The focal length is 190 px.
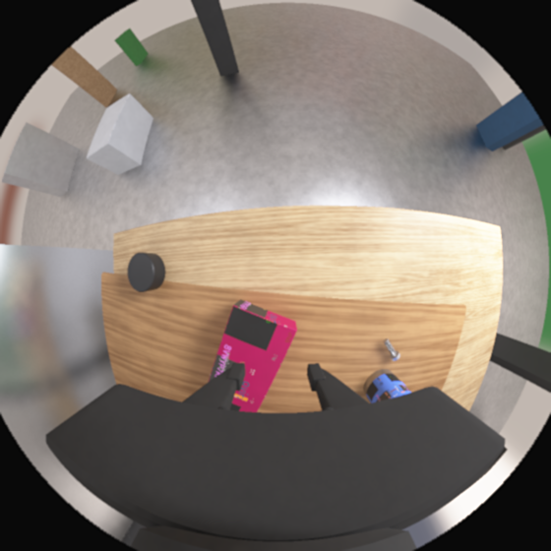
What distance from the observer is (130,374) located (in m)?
0.27

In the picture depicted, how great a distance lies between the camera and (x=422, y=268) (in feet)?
0.75

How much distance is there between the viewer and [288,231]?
23.7 cm

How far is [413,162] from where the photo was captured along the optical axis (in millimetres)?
793

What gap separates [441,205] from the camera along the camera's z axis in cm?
79.6

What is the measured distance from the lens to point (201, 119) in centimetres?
84.4

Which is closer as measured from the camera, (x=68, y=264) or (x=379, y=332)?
(x=379, y=332)

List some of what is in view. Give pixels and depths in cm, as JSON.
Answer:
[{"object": "box", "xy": [254, 348], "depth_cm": 20.8}, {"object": "cylinder", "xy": [146, 272], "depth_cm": 21.9}, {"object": "bolt", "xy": [391, 350], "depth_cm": 22.7}]

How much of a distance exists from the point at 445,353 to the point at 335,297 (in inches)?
10.29

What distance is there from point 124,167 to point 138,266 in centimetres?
122.3

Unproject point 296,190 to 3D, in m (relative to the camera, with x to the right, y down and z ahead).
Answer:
(0.100, -0.404, 0.843)

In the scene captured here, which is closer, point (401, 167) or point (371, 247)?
point (371, 247)

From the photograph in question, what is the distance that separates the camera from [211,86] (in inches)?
32.47

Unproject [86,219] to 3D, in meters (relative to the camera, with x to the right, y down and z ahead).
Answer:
(-1.480, -0.434, 0.922)

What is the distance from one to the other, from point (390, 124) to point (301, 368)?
139.3cm

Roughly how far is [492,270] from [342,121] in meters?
1.06

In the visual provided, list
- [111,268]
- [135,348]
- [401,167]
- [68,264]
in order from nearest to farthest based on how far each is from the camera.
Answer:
1. [135,348]
2. [68,264]
3. [111,268]
4. [401,167]

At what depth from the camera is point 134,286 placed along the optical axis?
221 mm
